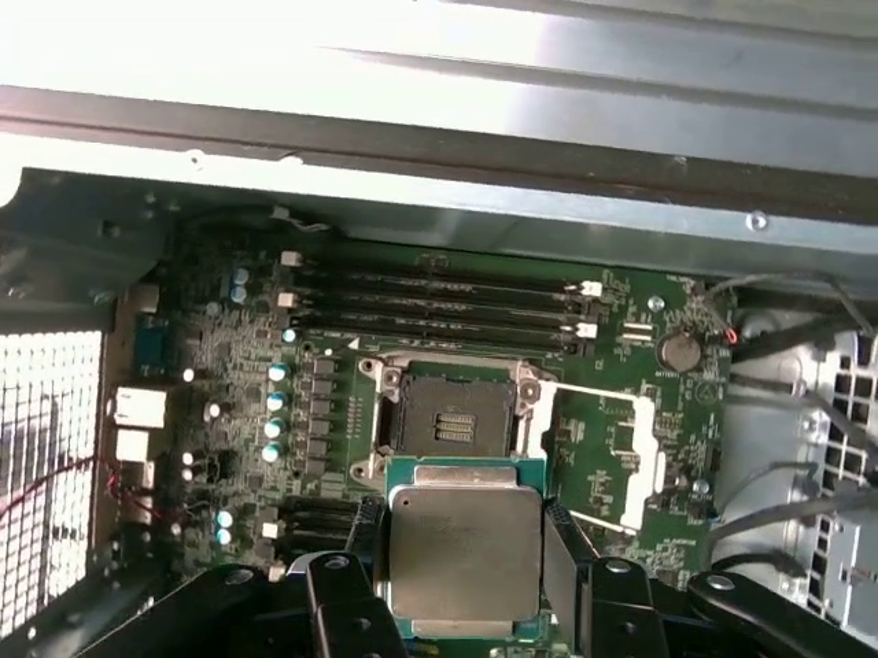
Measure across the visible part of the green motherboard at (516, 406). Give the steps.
Real span ~ 28.2 cm
Endpoints: (184, 398), (720, 412)
Span in pixels = sqrt((720 - 184)**2 + (412 - 398)**2) = 536 px
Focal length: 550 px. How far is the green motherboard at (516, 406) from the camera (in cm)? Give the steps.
Distance = focal length * real span / span in pixels = 550 * 28.2 / 536 = 28.9 cm
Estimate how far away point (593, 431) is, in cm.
28.7
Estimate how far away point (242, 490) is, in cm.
28.4
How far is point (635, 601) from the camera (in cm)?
9.5
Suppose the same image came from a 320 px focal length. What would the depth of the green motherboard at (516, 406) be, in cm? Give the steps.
Distance = focal length * real span / span in pixels = 320 * 28.2 / 536 = 16.8 cm
